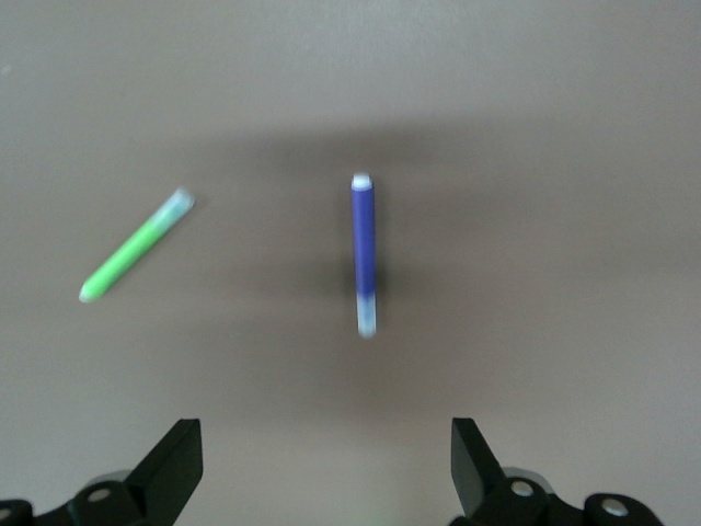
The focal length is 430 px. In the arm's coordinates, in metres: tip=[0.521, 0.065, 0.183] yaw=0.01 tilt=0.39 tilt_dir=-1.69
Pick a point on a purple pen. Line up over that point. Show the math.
Purple pen: pixel (365, 253)
Going straight down, the gripper lands at: (351, 239)
Offset right in the picture ≈ 0.010 m
Offset up in the picture ≈ -0.010 m
Picture right, in the arm's axes = (cos(yaw), sin(yaw)) = (cos(0.01), sin(0.01)) = (1.000, 0.010)
Picture up, in the arm's axes = (-sin(yaw), cos(yaw)) = (-0.010, 1.000)
Move = offset right * picture right + offset up * picture up = 0.010 * (1.000, 0.010) + (-0.010) * (-0.010, 1.000) = (0.010, -0.010) m
Goal = tip + move = (0.521, 0.065) + (0.010, -0.010) = (0.531, 0.055) m
Length of the move = sqrt(0.010^2 + (-0.010)^2) = 0.014 m
Lined up to begin with (within 0.02 m)? 0.014 < 0.02, so yes
